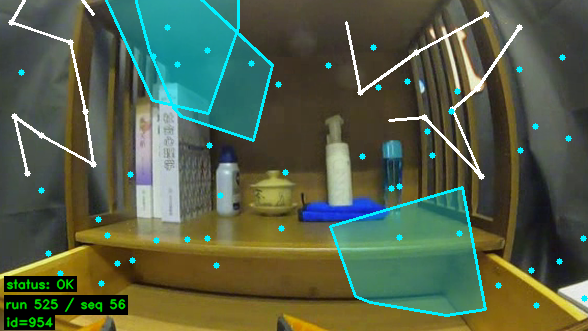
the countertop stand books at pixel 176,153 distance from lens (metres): 0.47
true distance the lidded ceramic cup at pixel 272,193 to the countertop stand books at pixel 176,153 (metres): 0.17
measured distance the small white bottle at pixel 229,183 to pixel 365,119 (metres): 0.32
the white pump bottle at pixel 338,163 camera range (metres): 0.59
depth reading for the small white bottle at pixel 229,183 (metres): 0.55
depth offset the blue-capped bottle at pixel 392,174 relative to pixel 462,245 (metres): 0.25
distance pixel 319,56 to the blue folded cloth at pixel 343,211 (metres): 0.38
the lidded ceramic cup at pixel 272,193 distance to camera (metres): 0.55
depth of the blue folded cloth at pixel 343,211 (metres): 0.51
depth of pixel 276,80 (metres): 0.69
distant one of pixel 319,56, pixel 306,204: pixel 319,56
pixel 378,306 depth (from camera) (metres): 0.41
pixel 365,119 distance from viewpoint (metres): 0.67
